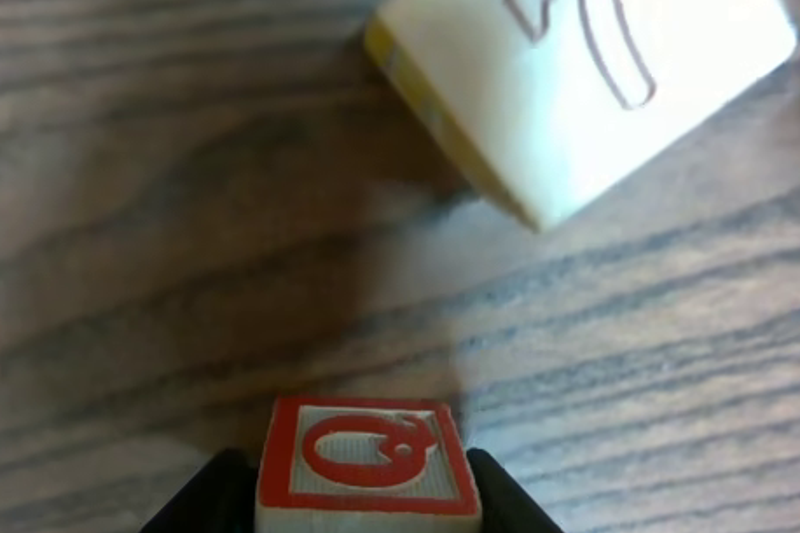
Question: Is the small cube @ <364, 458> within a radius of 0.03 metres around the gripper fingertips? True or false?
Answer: True

